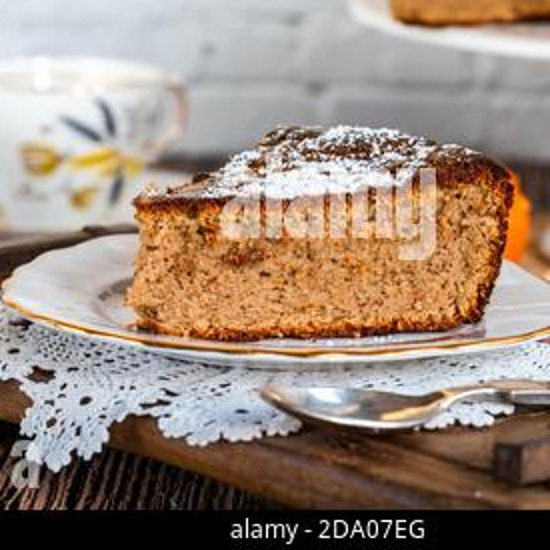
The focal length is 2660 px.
The slice of cake at (325, 239) is roughly 63 mm across.
In camera coordinates, the slice of cake at (325, 239) has a depth of 813 mm.
Measured end to end, the slice of cake at (325, 239) is approximately 114 mm.
